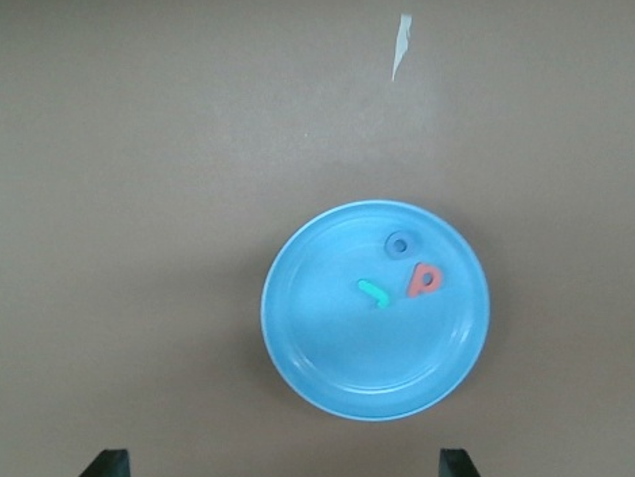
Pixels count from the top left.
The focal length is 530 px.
Are the camera and the blue plate @ column 316, row 350 less than 880 mm apart?

Yes

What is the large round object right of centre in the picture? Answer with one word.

Plate

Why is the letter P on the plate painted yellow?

The letter P isn't yellow; it is a red or coral colour.

how far is point column 194, row 412 from the blue plate @ column 316, row 350 in real life

My estimate is 134 mm.

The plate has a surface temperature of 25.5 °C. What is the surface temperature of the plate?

25.5 °C

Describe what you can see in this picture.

A round plate sits on a plain greyish-brown surface, holding a few small items: a red letter P, a green piece and a blue ring-shaped piece. A thin pale strip is on the surface near the top of the picture, and two dark gripper tips show at the bottom edge.

